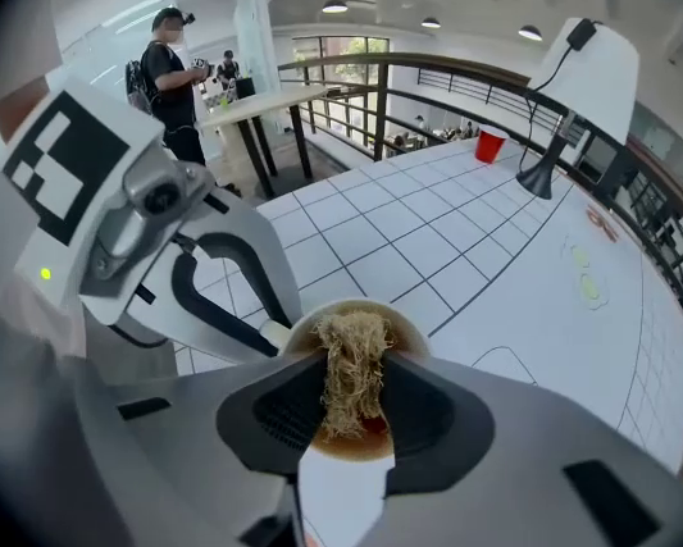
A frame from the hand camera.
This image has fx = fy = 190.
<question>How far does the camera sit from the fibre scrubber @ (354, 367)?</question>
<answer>100 millimeters.</answer>
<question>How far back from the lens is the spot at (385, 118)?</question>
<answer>1086 millimeters.</answer>
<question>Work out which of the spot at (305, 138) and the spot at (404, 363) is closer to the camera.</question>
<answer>The spot at (404, 363).</answer>
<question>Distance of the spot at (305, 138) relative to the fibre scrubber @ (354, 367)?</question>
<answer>2763 millimeters.</answer>
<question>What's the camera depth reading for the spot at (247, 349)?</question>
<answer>114 millimeters.</answer>
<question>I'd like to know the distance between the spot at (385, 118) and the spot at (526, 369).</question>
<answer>1513 millimeters.</answer>
